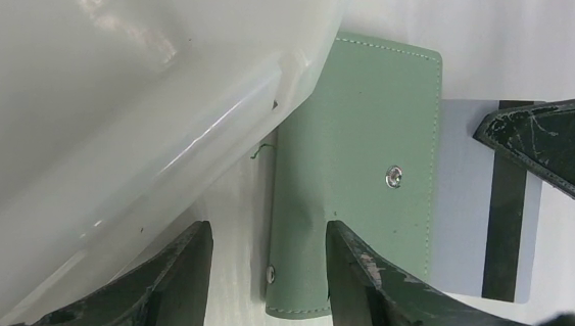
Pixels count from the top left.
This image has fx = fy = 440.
Q1. i need the depth for the point at (337, 111)
Measure in inches. Use a full sentence.
A1. Looking through the camera, the point at (337, 111) is about 6.4 inches away.

Q2. Range to the point at (423, 249) in inches? Use a full sentence.
A2. The camera is separated from the point at (423, 249) by 7.3 inches.

Q3. Give me the depth of the point at (56, 159). Measure in inches. Use a full sentence.
A3. Looking through the camera, the point at (56, 159) is about 4.7 inches away.

Q4. Tell me how far into the scene the point at (301, 309) sits, measured from the camera. Measure in inches. Use a full sentence.
A4. From the viewpoint of this photo, the point at (301, 309) is 6.8 inches away.

Q5. what is distance of the point at (567, 3) to the camera
Measure in inches. Use a full sentence.
A5. Seen from the camera, the point at (567, 3) lies at a depth of 12.3 inches.

Q6. In three-dimensional space, how far apart are the point at (561, 290) and the point at (337, 111) in inches? Use a full sentence.
A6. The point at (337, 111) lies at a distance from the point at (561, 290) of about 11.9 inches.

Q7. distance from camera to the point at (561, 290) in inches? Use a full sentence.
A7. In camera coordinates, the point at (561, 290) has a depth of 13.9 inches.

Q8. What distance is the point at (443, 254) from the camera at in inches? Use a full sentence.
A8. The point at (443, 254) lies at roughly 7.4 inches from the camera.

